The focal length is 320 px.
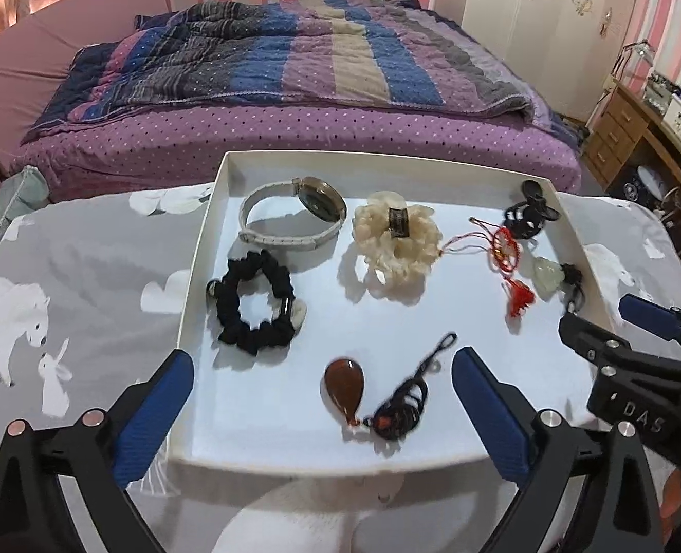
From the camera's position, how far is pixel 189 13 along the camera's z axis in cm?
105.0

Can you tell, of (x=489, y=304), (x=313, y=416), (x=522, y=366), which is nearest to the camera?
(x=313, y=416)

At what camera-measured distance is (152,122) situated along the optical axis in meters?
0.76

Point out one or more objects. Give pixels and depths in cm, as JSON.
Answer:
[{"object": "grey tablecloth", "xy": [79, 270], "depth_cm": 20.7}, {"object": "striped quilt", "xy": [295, 55], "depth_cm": 91.9}, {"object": "black scrunchie", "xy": [254, 306], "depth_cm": 21.2}, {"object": "white-strapped watch", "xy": [293, 224], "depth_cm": 25.1}, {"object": "cream scrunchie", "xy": [396, 245], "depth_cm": 23.7}, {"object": "white tray", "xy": [198, 265], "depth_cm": 19.2}]

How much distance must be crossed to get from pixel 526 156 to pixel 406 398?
3.247 ft

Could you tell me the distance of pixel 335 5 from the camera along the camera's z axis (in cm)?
148.2

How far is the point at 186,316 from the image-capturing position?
172mm

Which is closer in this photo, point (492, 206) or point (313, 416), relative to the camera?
point (313, 416)

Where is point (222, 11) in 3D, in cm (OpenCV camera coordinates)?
(-54.2, -126.3, 104.0)

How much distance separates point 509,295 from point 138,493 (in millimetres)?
309

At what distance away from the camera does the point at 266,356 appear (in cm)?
19.6

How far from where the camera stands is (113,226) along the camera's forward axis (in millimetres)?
234

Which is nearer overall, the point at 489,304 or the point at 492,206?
the point at 489,304

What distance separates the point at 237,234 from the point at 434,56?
1.25 meters

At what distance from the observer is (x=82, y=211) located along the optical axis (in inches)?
9.44

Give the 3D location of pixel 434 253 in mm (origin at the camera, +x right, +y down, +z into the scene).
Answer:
(67, -16, 219)

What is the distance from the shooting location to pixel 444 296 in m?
0.23

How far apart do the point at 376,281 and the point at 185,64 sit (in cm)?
119.1
